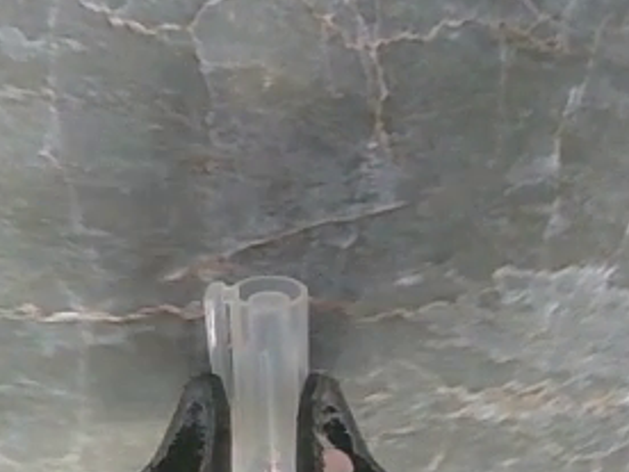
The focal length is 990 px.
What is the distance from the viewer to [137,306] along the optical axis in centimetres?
14.3

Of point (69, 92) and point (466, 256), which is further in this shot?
point (466, 256)

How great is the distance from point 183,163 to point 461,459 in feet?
0.231

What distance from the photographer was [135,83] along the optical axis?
5.20 inches

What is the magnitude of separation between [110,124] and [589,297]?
0.265ft

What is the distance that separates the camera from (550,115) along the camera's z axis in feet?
0.484

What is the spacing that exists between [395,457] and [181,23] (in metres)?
0.078

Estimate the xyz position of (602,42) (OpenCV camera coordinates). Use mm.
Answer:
(42, -28, 145)

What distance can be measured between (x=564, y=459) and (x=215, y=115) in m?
0.086

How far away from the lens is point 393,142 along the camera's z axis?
14.3 centimetres

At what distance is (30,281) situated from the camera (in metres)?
0.138

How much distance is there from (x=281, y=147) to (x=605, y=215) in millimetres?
53

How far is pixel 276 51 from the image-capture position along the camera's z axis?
0.135m

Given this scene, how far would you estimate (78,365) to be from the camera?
144mm

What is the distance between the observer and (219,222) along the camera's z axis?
0.141 m

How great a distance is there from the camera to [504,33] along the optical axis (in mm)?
141

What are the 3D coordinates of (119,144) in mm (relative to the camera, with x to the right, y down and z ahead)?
(-27, -12, 134)

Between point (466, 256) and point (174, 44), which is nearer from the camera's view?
point (174, 44)

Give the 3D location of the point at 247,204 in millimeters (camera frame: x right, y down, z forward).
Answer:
(-10, -4, 141)

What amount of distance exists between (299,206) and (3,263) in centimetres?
4.3
